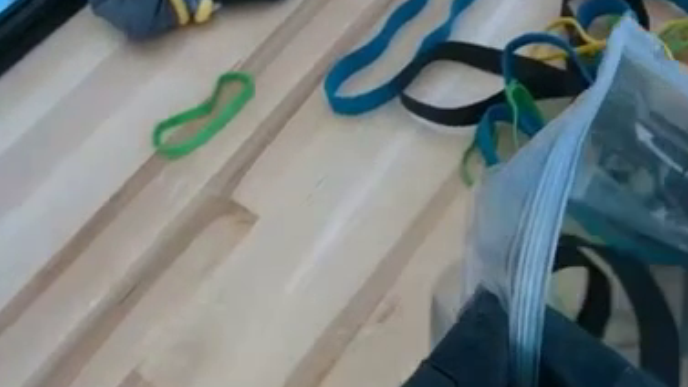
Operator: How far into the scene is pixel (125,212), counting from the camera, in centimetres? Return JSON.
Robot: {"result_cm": 36.7}
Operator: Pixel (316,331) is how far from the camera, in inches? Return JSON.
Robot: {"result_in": 12.0}
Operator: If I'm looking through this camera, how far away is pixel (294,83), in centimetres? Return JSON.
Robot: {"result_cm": 39.2}
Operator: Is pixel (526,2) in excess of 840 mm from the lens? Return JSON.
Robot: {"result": false}
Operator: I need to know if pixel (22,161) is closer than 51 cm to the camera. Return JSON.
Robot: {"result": true}
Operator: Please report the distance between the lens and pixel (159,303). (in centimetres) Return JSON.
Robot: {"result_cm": 33.3}
